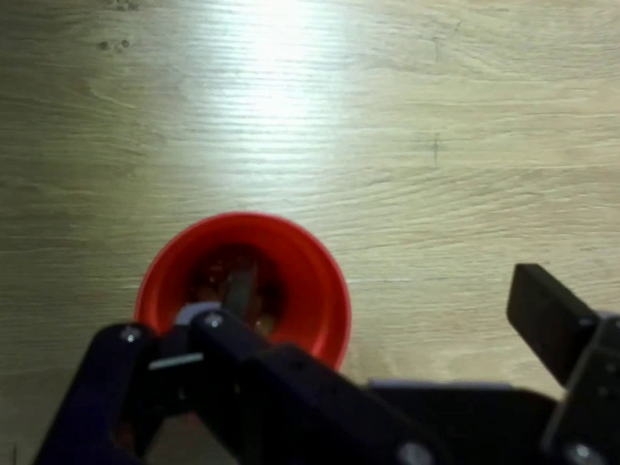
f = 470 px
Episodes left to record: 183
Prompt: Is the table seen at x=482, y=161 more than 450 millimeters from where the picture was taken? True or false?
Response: false

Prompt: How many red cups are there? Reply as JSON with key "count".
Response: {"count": 1}

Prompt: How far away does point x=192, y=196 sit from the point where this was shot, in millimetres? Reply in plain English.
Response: 263 millimeters, roughly.

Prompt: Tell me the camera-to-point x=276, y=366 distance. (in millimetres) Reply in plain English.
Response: Looks like 92 millimeters.

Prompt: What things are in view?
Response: a red cup, a wooden surface, a dark gripper

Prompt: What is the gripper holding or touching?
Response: It seems to be at the red cup's rim

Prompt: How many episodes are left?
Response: 183 episodes

